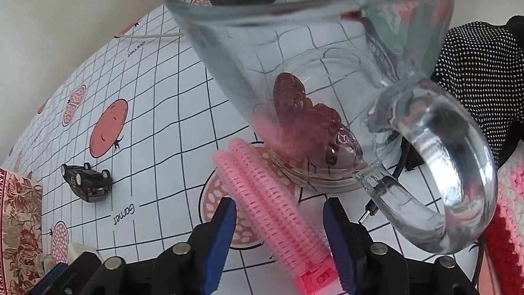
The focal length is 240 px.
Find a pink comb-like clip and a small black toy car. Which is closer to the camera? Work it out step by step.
Pink comb-like clip: at (297, 247), depth: about 10.3 cm
Small black toy car: at (91, 186), depth: about 15.1 cm
Depths: 10.3 < 15.1
Closer to the camera: pink comb-like clip
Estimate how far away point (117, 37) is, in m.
0.295
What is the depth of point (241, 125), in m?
0.163
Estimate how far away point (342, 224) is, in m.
0.089
